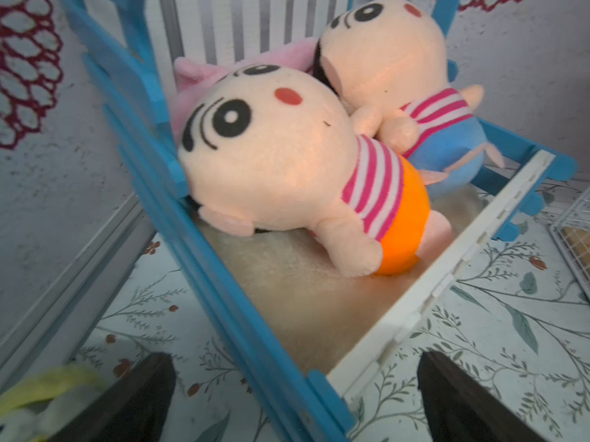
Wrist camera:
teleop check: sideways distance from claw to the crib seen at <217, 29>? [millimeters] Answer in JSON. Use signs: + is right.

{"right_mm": -75}

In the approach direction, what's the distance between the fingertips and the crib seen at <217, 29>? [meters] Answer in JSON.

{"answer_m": 0.221}

